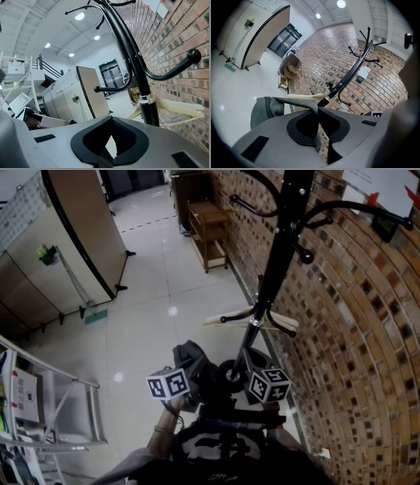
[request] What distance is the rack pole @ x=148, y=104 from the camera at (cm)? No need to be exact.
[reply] 13 centimetres
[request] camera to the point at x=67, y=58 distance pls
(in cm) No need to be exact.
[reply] 614 centimetres
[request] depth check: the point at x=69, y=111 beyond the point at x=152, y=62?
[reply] yes
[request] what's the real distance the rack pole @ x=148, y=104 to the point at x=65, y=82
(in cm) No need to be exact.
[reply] 203 centimetres
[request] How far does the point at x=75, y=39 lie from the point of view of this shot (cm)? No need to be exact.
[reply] 453 centimetres
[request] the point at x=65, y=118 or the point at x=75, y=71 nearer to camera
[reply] the point at x=75, y=71
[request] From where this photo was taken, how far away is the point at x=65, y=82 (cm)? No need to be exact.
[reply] 175 centimetres
